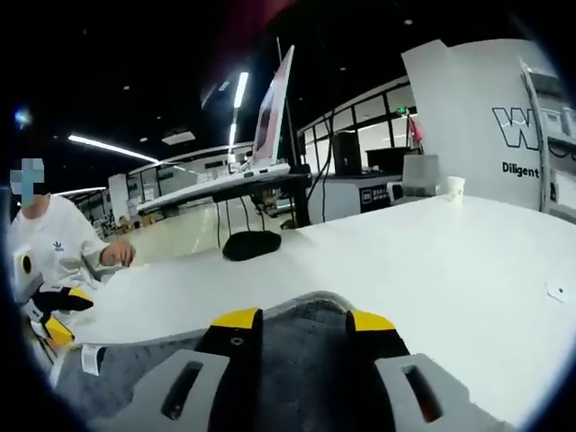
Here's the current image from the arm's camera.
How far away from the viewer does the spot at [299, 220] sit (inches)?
19.8 inches
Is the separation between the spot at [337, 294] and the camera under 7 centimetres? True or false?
false
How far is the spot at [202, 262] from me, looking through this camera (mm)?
298 millimetres
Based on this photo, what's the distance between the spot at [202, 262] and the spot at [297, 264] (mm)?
169 millimetres
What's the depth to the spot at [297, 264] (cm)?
25.9 centimetres
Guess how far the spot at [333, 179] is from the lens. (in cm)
233.6 centimetres
